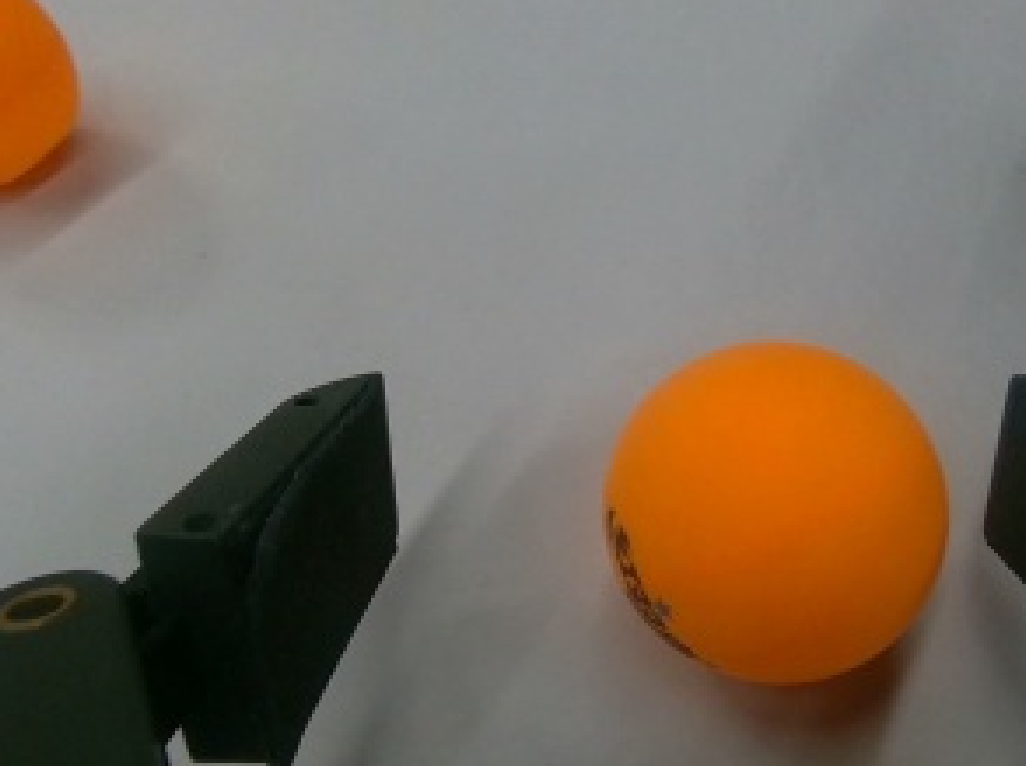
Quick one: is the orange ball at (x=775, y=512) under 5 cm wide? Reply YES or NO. YES.
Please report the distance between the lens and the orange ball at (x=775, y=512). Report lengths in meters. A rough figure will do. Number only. 0.08
